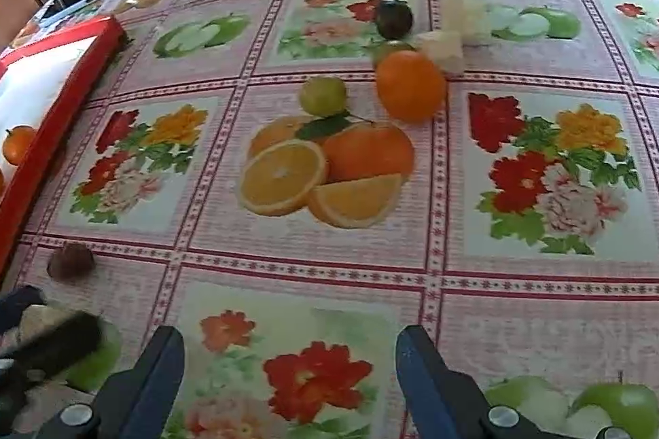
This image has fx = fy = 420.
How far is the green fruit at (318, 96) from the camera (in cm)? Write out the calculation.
Physical span ~ 2.6 cm
Endpoints: (298, 96), (346, 96)
Apparent span = 346 - 298 = 48 px
Distance = focal length * physical span / apparent span = 420 * 2.6 / 48 = 22.8 cm
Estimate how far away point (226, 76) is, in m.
0.265
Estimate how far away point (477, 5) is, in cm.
19.4
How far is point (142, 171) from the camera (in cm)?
24.3
